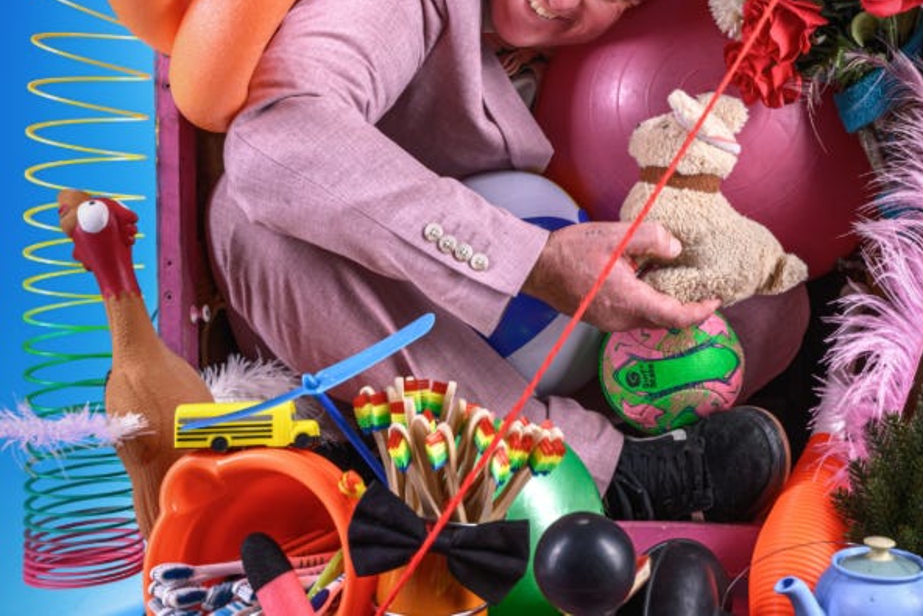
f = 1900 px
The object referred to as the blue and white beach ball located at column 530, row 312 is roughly 0.25 metres long.
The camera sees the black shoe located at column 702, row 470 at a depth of 2.01 metres.
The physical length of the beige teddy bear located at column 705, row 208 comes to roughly 0.22 metres.
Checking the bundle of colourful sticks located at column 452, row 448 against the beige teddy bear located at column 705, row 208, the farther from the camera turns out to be the beige teddy bear.
